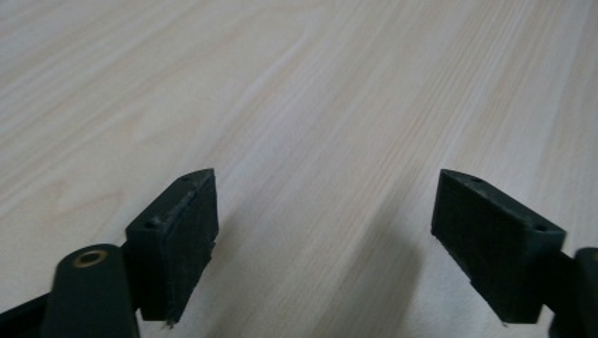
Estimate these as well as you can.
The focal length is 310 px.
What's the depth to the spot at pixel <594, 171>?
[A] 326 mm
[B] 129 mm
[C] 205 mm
B
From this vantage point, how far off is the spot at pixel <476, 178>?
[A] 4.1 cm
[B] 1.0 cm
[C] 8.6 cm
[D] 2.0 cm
C
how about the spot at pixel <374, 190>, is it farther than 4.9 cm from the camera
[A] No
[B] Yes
B
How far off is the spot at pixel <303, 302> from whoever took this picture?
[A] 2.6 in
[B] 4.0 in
B
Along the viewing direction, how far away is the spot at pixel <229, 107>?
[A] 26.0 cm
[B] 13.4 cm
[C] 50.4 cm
B
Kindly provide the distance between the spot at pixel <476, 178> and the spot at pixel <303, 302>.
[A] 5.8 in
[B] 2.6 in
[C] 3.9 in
B
